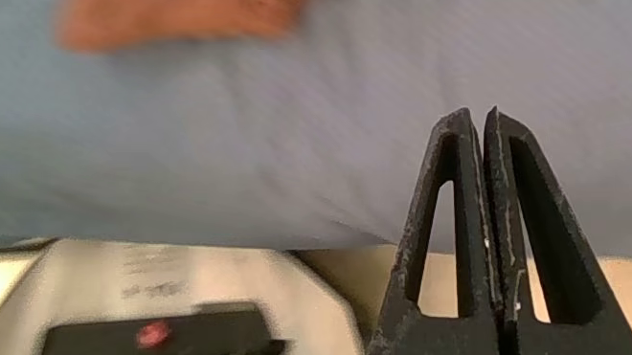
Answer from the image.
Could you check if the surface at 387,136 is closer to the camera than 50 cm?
Yes
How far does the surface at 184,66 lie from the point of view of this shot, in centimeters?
Approx. 39.3 cm
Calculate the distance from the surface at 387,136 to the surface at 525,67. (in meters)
Approx. 0.089 m
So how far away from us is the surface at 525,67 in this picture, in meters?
Approx. 0.333 m
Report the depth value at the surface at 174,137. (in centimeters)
Approx. 39.5 cm
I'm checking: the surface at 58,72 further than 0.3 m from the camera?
Yes
